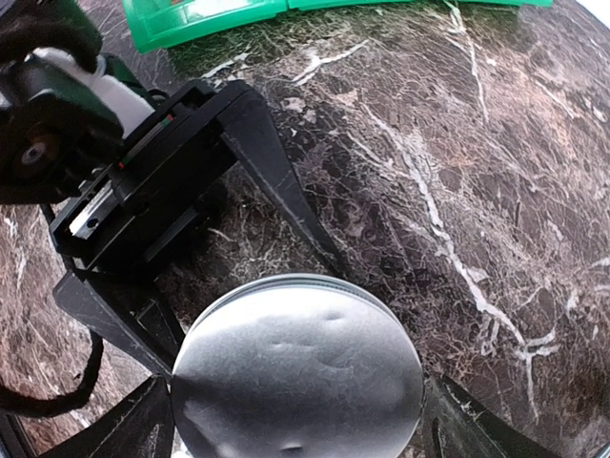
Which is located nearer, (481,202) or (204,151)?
(204,151)

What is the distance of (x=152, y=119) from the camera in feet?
0.390

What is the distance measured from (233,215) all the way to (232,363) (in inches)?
4.46

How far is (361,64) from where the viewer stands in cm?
21.1

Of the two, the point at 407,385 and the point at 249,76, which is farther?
the point at 249,76

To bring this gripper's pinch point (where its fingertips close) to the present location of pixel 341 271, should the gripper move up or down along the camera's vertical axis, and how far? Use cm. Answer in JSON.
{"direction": "up", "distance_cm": 3.6}

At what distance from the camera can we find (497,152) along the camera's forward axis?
18.2 cm

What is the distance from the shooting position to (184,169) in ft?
0.424

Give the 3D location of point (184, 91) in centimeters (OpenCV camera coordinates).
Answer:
(-4.6, -5.7, 12.2)

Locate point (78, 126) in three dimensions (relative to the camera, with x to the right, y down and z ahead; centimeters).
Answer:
(-5.9, -2.8, 7.3)

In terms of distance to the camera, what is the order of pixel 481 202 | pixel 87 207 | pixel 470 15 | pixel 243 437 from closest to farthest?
pixel 243 437 < pixel 87 207 < pixel 481 202 < pixel 470 15

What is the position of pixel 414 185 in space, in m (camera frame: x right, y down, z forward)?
(0.070, -0.026, 0.183)

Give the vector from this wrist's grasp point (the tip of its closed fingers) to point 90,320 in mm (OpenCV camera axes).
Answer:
(-85, -15, 19)

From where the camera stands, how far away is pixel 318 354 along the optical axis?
9.1 centimetres

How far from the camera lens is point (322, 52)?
0.217 meters

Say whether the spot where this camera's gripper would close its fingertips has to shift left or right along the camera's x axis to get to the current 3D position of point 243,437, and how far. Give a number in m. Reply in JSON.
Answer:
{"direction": "left", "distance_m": 0.017}

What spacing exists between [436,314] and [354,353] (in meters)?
0.093

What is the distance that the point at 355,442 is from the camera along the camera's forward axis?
8.9cm

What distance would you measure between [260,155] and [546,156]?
7.78 inches

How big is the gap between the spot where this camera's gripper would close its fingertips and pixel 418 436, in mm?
105

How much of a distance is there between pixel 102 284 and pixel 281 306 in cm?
8.5

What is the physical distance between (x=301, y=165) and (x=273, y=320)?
122 millimetres

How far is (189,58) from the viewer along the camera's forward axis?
0.233m

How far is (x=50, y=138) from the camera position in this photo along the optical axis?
6.6 centimetres

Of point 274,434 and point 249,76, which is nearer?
point 274,434

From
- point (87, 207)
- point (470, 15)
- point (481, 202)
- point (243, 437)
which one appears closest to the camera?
point (243, 437)

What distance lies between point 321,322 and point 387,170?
0.405 feet
